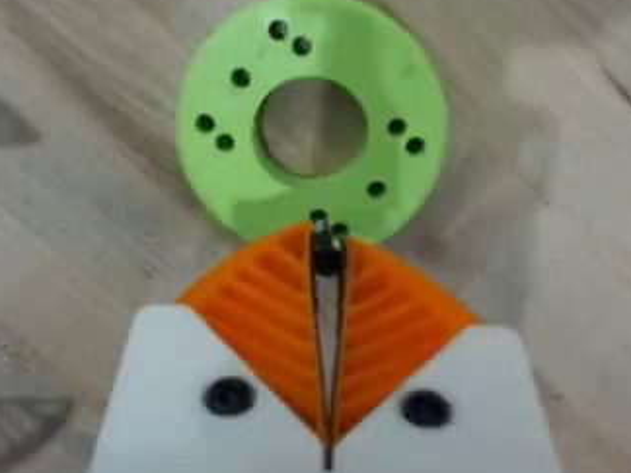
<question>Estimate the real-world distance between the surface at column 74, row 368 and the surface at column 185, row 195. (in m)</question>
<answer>about 0.086 meters</answer>
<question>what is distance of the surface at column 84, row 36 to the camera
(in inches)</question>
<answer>about 9.5 inches</answer>
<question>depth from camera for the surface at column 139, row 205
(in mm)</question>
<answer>about 260 millimeters</answer>
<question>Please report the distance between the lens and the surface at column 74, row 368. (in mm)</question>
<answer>about 282 millimeters</answer>
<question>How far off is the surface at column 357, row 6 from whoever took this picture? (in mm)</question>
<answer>about 219 millimeters</answer>
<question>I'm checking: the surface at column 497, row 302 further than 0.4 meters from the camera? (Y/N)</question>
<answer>N</answer>
